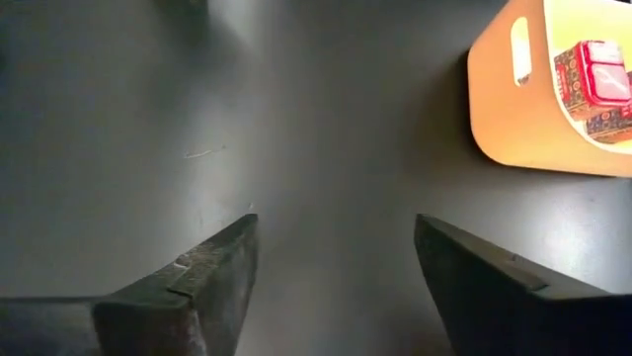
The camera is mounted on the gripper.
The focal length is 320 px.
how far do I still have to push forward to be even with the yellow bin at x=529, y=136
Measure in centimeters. Approx. 17.0 centimetres
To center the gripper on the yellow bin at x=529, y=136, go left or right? Right
